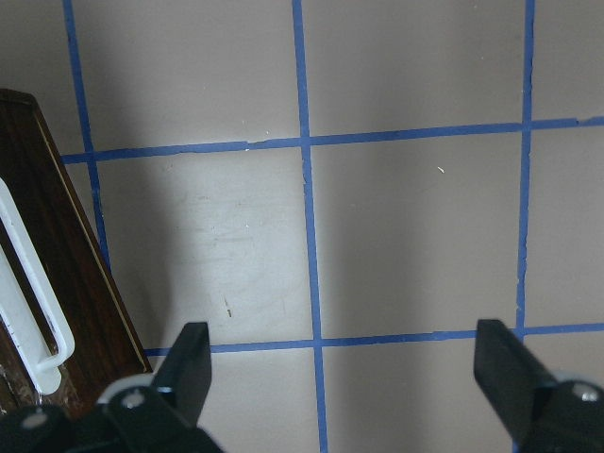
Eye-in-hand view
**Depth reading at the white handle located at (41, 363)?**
The white handle located at (41, 363) sits about 35.2 centimetres away.

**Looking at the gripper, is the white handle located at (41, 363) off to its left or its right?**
Looks like left.

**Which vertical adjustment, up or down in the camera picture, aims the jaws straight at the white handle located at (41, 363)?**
Down in the wrist-cam view.

